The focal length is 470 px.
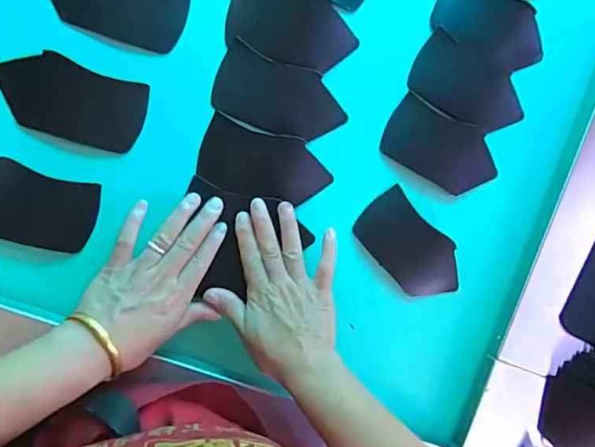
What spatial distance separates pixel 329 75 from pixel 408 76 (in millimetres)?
84

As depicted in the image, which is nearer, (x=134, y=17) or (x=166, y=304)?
(x=166, y=304)

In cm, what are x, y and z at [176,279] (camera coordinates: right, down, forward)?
(-10.7, 5.0, 42.4)

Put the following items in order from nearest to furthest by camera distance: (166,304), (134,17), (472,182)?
(166,304)
(134,17)
(472,182)

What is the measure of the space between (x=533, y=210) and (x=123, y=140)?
17.08 inches

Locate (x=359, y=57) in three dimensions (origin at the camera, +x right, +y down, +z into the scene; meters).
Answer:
(0.064, -0.171, 0.478)

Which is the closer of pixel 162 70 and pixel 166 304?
pixel 166 304

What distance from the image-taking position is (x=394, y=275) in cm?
50.4

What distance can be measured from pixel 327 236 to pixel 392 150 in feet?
0.384

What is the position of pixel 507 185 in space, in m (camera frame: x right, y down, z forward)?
(0.230, -0.041, 0.503)

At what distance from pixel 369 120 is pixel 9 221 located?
0.361 meters

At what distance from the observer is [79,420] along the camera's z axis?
37.9 cm

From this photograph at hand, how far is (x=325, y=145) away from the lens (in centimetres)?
48.0

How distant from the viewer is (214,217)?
17.48 inches

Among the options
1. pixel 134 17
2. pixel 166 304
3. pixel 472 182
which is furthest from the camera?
pixel 472 182

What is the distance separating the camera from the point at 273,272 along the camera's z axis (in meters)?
0.453

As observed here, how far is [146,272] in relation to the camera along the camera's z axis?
1.379 feet

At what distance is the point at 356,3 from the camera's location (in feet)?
1.558

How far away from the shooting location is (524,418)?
0.510m

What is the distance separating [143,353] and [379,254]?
0.814 feet

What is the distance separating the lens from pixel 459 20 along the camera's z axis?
0.478m

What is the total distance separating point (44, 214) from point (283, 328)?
0.249m
